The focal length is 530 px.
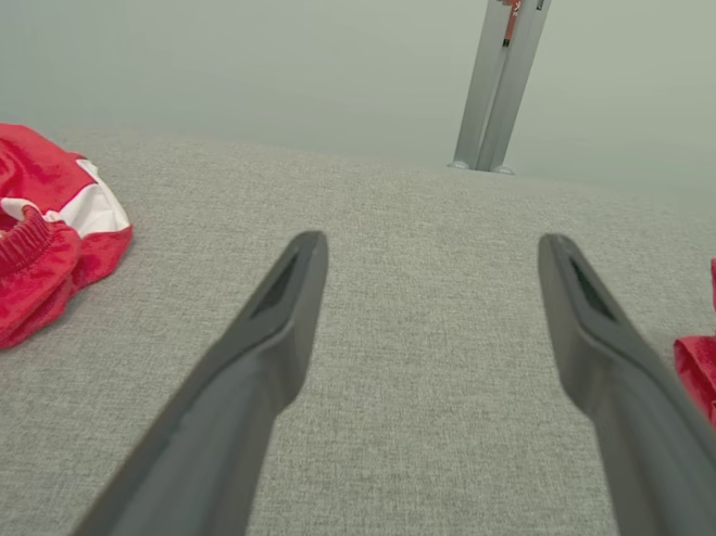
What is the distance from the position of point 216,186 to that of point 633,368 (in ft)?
1.115

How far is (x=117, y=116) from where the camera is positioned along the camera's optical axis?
74.6cm

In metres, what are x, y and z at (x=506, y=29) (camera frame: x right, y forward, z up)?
(0.196, 0.657, 0.315)

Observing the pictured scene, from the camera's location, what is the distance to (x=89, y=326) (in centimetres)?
26.0

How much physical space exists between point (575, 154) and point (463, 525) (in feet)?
2.222

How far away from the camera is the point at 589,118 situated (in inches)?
28.31

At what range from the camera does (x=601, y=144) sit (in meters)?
0.743

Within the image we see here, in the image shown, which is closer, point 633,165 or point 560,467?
point 560,467

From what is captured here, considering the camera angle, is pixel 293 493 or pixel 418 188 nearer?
pixel 293 493

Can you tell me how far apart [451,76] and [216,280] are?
0.520 metres

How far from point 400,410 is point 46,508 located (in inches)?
5.21

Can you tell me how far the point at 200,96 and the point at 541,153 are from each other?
49.1 cm

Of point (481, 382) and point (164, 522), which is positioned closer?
point (164, 522)

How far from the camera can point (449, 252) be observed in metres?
0.329

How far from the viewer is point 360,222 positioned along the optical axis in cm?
34.8

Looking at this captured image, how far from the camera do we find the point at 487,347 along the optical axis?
26.7cm

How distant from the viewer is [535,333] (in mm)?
277

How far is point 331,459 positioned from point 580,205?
0.301 metres

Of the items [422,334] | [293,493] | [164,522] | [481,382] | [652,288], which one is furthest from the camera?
[652,288]

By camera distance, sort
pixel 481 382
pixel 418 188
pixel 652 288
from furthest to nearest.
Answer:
pixel 418 188
pixel 652 288
pixel 481 382

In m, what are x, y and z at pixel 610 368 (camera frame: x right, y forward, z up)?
(0.036, 0.073, -0.014)

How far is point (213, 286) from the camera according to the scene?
286 millimetres

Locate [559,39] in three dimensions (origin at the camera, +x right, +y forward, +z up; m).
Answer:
(0.267, 0.656, 0.304)
